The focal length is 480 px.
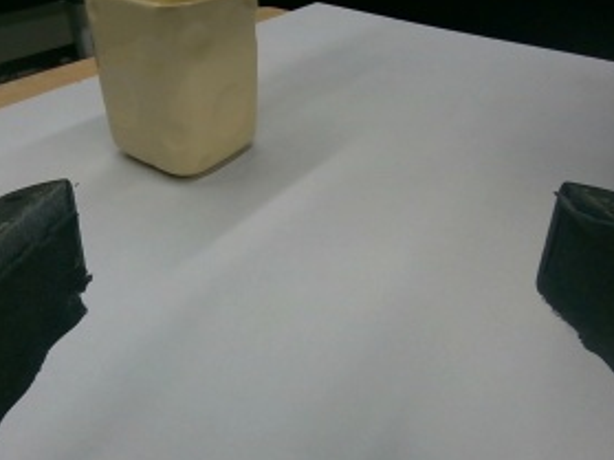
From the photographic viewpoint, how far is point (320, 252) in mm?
263

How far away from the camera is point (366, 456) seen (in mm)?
176

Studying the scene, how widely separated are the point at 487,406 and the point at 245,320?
10.8cm

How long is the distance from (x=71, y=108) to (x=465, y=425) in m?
0.365

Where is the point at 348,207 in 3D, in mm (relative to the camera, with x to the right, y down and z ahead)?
(25, -14, 298)

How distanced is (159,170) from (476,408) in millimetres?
234

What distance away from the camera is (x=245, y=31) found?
281mm

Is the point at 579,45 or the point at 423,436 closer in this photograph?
the point at 423,436

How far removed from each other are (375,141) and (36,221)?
1.058ft

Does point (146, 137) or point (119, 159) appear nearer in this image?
point (146, 137)

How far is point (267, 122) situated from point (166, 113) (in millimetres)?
122

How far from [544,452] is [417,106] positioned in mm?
306

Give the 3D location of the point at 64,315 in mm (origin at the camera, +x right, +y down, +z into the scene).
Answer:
(-37, 13, 71)

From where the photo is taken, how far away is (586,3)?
0.610 meters

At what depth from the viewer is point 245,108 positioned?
0.313 m

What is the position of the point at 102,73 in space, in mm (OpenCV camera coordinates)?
(-127, -97, 284)

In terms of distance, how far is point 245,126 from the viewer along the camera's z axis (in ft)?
1.058

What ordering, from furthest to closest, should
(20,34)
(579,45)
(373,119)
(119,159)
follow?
(20,34)
(579,45)
(373,119)
(119,159)

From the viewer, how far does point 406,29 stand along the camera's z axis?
0.608 m

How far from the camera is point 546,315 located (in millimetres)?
239

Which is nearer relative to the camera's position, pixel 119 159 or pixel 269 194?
pixel 269 194

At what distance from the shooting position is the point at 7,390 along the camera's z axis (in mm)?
58

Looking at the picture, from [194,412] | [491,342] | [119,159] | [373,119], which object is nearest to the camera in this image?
[194,412]
